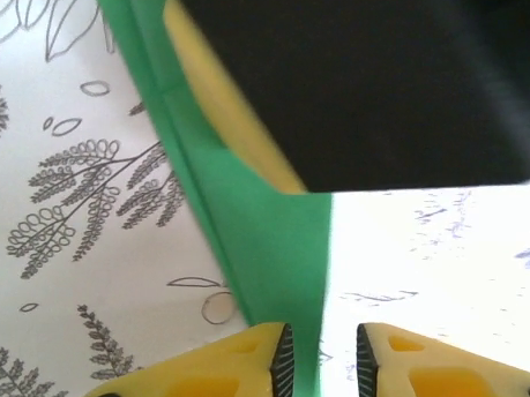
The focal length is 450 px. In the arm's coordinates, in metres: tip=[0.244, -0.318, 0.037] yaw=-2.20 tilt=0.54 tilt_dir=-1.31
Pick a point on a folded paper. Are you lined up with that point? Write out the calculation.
Folded paper: pixel (260, 246)
Going straight down, the gripper lands at: (293, 308)
Error right in the image ≈ -0.008 m
Error up in the image ≈ 0.018 m
Image right, in the arm's axes = (cos(yaw), sin(yaw)) = (cos(-2.20), sin(-2.20)) = (-0.589, -0.808)
Image up, in the arm's axes = (-sin(yaw), cos(yaw)) = (0.808, -0.589)
Move = error right × image right + error up × image up = -0.008 × (-0.589, -0.808) + 0.018 × (0.808, -0.589) = (0.019, -0.004) m
New position = tip + move = (0.244, -0.318) + (0.019, -0.004) = (0.263, -0.322) m
Length of the move = √(0.019² + (-0.004)²) = 0.019 m
Lined up (within 0.02 m)? 0.019 < 0.02, so yes
